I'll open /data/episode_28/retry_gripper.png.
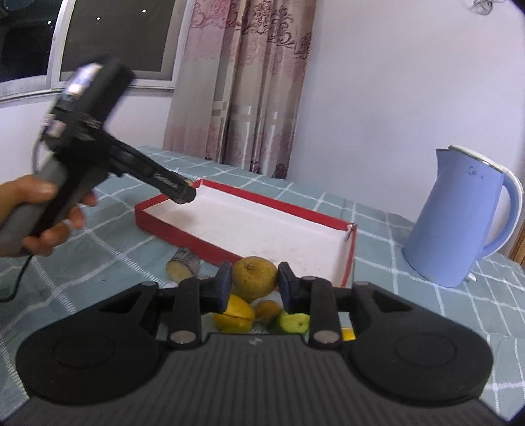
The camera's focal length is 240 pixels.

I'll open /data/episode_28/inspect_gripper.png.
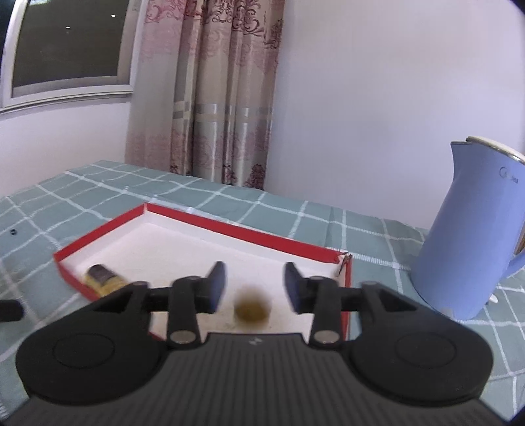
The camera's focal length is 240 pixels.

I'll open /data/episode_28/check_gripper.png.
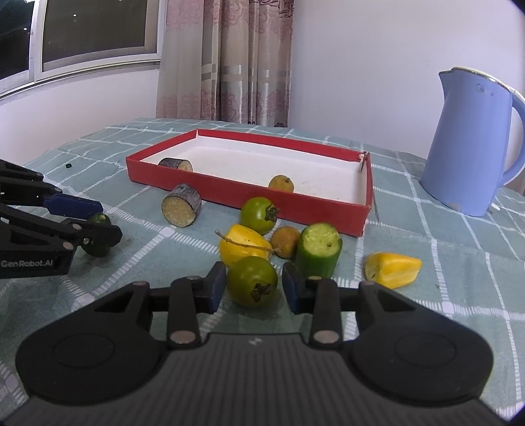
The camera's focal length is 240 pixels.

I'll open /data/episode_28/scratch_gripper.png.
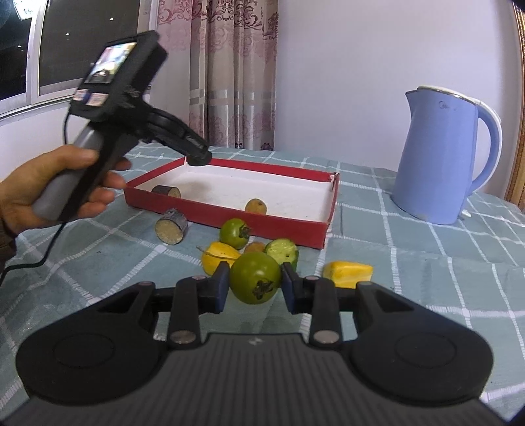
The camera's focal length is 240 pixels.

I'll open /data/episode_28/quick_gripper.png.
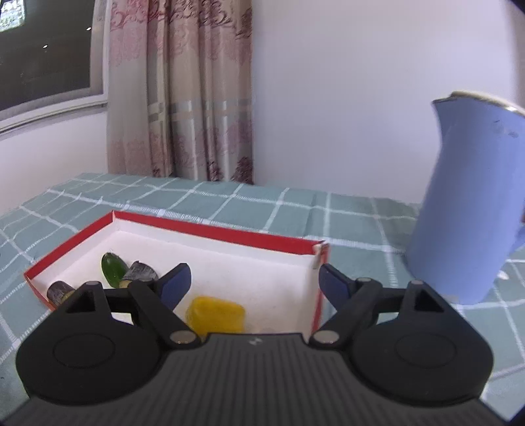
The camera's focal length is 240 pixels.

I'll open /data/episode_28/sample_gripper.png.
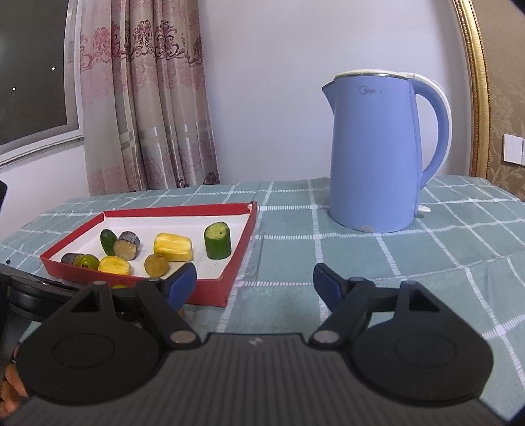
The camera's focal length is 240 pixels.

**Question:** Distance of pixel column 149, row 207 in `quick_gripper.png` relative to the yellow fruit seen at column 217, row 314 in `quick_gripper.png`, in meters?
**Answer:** I get 0.319 m.

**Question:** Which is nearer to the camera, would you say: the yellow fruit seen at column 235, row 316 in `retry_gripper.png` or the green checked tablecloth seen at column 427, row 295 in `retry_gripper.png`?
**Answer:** The yellow fruit is in front.

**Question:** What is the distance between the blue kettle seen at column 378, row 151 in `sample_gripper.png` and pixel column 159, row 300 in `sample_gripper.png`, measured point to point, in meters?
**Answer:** About 0.315 m.

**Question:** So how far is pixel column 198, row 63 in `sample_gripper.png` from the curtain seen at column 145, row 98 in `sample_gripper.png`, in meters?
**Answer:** Best guess: 0.474 m.

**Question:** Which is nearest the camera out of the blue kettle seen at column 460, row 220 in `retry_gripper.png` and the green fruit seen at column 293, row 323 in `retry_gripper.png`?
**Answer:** the green fruit

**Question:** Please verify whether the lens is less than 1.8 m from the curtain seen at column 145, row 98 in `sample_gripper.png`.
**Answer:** yes

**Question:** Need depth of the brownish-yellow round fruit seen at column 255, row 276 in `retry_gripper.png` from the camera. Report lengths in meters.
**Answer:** It's roughly 0.130 m from the lens.

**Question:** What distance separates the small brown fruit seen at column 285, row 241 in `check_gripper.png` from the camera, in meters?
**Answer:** Estimated at 0.194 m.

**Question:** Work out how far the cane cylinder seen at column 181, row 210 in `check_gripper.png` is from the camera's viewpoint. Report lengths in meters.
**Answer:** Maybe 0.228 m.

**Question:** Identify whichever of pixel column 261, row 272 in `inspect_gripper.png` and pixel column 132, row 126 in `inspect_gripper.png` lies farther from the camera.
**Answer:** Farther: pixel column 132, row 126 in `inspect_gripper.png`

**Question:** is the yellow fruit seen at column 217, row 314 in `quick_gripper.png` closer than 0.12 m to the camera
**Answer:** no

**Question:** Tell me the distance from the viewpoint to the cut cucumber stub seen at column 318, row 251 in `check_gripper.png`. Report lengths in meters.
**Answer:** I'd estimate 0.167 m.

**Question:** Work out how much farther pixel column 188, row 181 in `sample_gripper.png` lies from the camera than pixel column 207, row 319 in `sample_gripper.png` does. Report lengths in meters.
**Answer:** Roughly 0.984 m.

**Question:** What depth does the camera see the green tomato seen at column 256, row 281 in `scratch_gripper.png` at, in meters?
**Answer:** Roughly 0.128 m.

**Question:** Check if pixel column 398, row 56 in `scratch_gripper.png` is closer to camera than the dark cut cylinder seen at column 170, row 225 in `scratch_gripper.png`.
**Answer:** no

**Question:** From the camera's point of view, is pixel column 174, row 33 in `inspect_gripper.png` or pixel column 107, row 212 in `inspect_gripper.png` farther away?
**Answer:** Looks like pixel column 174, row 33 in `inspect_gripper.png`.

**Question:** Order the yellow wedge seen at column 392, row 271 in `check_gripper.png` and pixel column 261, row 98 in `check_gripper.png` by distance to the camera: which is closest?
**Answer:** The yellow wedge seen at column 392, row 271 in `check_gripper.png` is closer to the camera.

